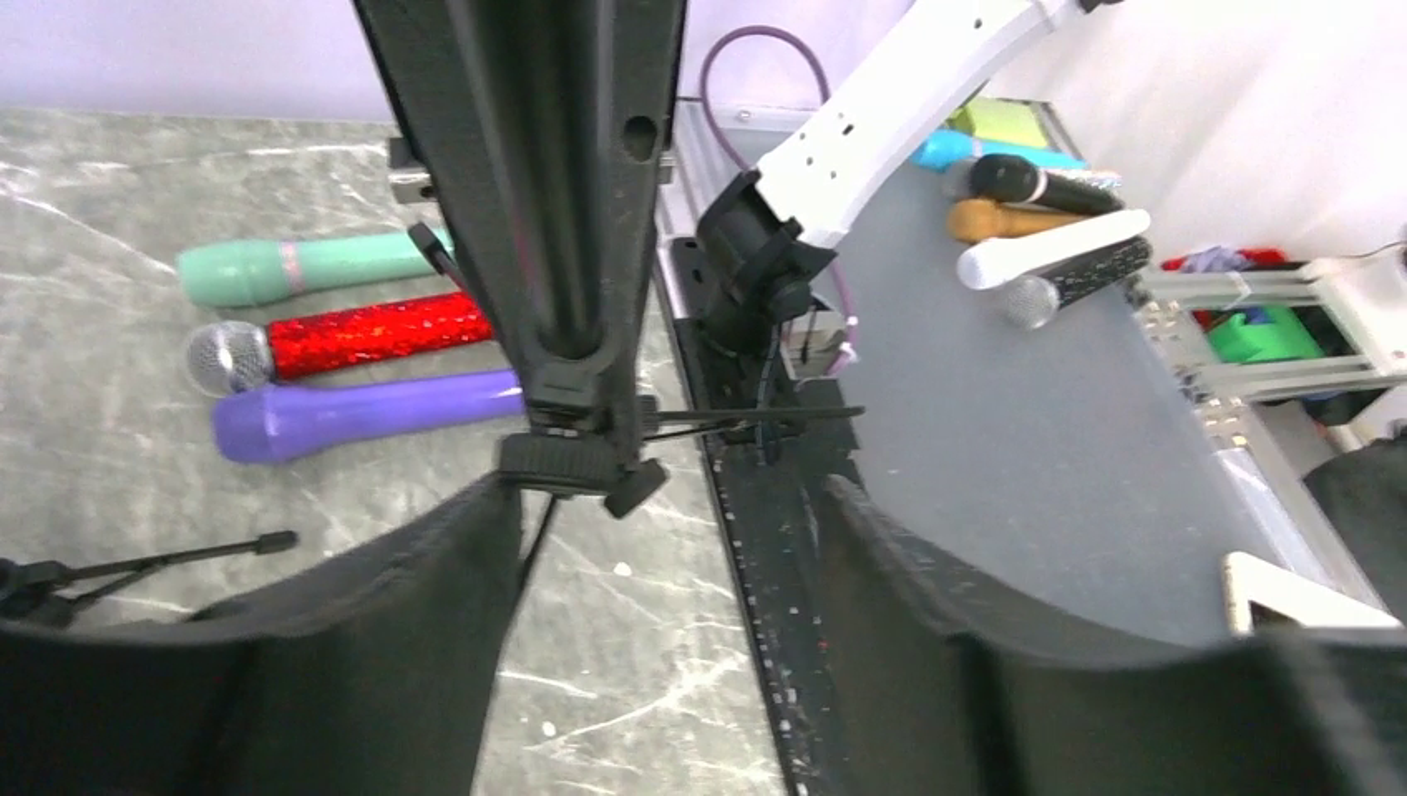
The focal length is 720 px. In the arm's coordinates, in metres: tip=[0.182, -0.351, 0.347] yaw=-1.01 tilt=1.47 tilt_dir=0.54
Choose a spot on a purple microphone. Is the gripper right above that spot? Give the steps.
Purple microphone: at (276, 423)
Going straight down, the gripper lands at: (570, 730)
Offset right in the image ≈ -0.195 m
Offset up in the image ≈ 0.152 m
Image right, in the arm's axes = (cos(yaw), sin(yaw)) = (cos(-1.01), sin(-1.01)) = (0.532, -0.847)
Image up, in the arm's axes = (-sin(yaw), cos(yaw)) = (0.847, 0.532)
Move = offset right × image right + offset up × image up = -0.195 × (0.532, -0.847) + 0.152 × (0.847, 0.532) = (0.025, 0.246) m
New position = tip + move = (0.182, -0.351) + (0.025, 0.246) = (0.207, -0.105) m
Distance to move = √(0.025² + 0.246²) = 0.247 m
Lined up (within 0.02 m)? 0.247 ≥ 0.02, so no
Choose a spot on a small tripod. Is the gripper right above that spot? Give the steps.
Small tripod: at (42, 604)
Going straight down, the gripper lands at: (570, 730)
Offset right in the image ≈ -0.259 m
Offset up in the image ≈ 0.034 m
Image right, in the arm's axes = (cos(yaw), sin(yaw)) = (cos(-1.01), sin(-1.01)) = (0.532, -0.847)
Image up, in the arm's axes = (-sin(yaw), cos(yaw)) = (0.847, 0.532)
Move = offset right × image right + offset up × image up = -0.259 × (0.532, -0.847) + 0.034 × (0.847, 0.532) = (-0.109, 0.237) m
New position = tip + move = (0.182, -0.351) + (-0.109, 0.237) = (0.073, -0.114) m
Distance to move = √((-0.109)² + 0.237²) = 0.261 m
Lined up (within 0.02 m)? 0.261 ≥ 0.02, so no
